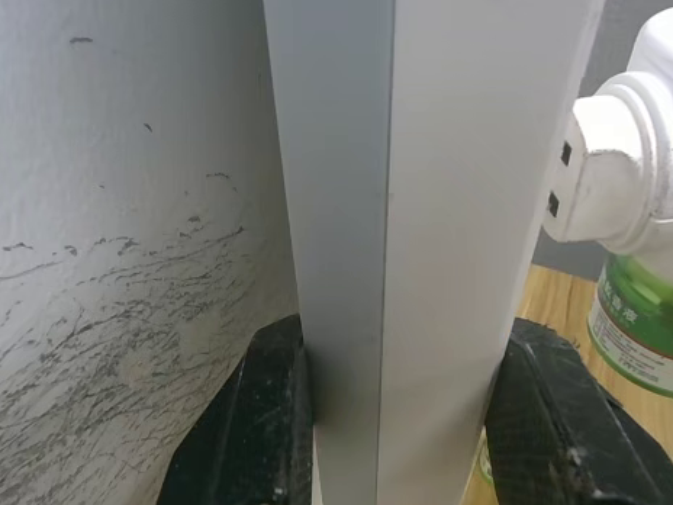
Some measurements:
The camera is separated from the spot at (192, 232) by 9.3 centimetres.
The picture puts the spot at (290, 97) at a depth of 6.2 centimetres.
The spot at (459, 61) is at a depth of 5.6 centimetres.
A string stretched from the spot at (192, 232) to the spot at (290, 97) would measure 3.8 centimetres.
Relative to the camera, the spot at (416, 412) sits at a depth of 8.3 centimetres.
